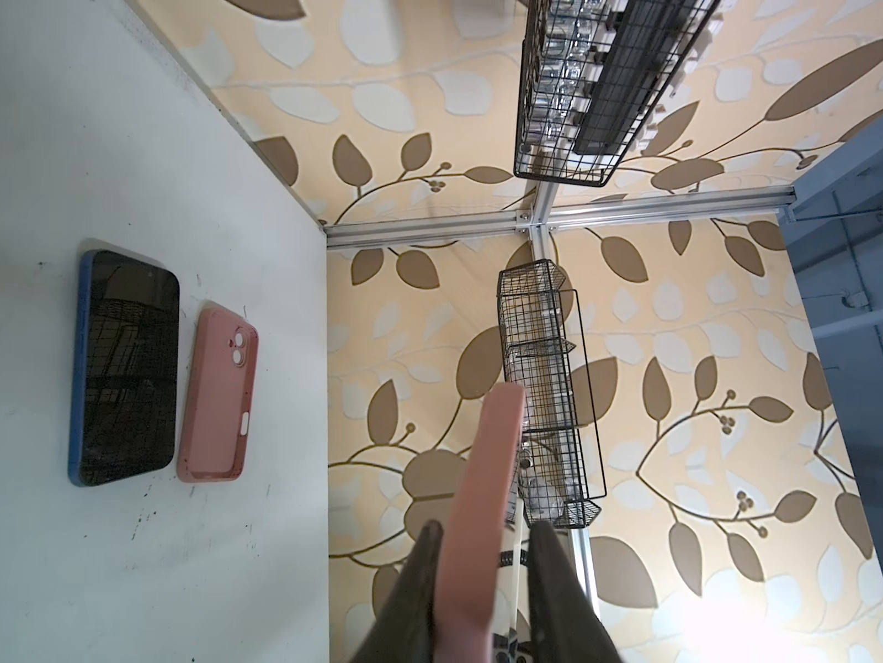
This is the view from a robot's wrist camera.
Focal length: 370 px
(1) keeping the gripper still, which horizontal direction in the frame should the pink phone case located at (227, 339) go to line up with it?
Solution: right
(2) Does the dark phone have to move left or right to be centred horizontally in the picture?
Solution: right
